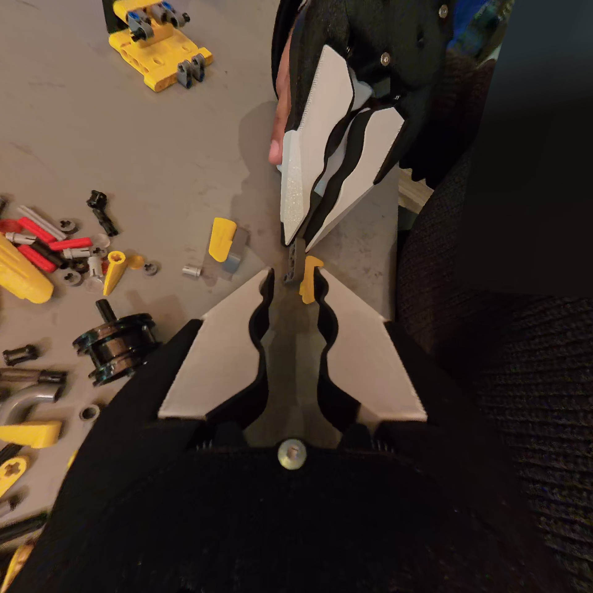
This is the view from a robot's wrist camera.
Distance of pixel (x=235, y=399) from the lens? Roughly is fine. 3 inches
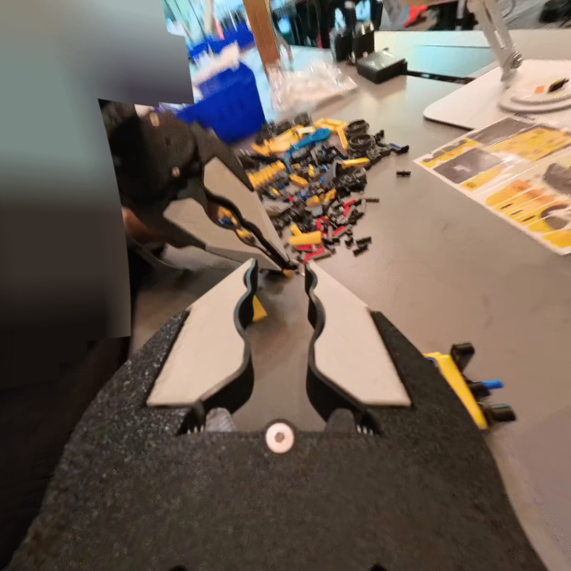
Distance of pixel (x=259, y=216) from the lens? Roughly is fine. 8 inches
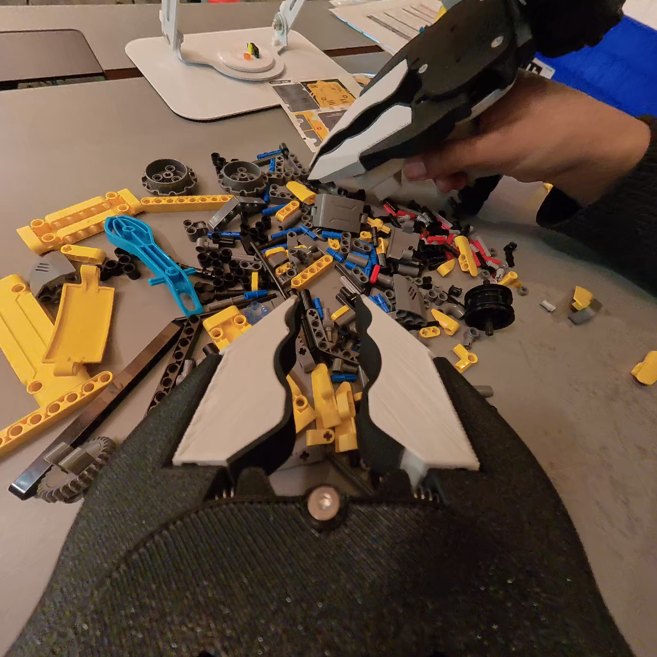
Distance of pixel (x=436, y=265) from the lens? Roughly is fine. 9 inches
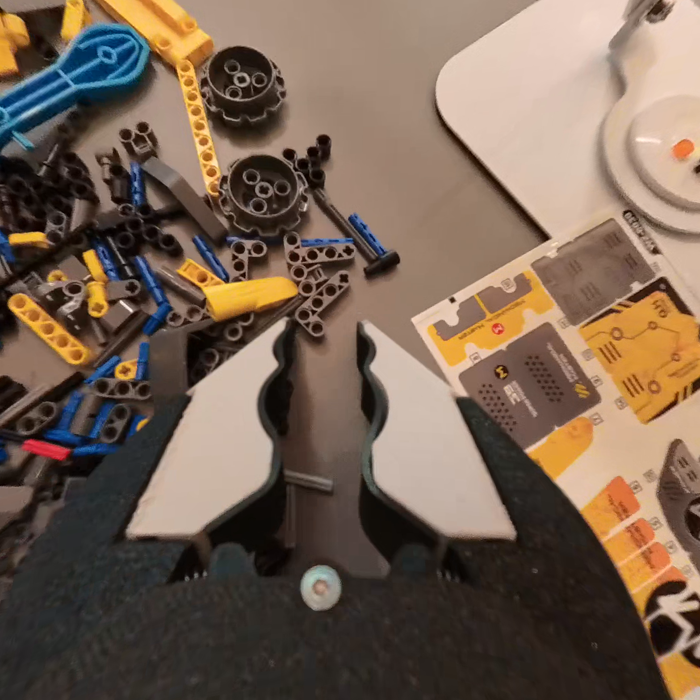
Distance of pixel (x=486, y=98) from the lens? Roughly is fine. 8 inches
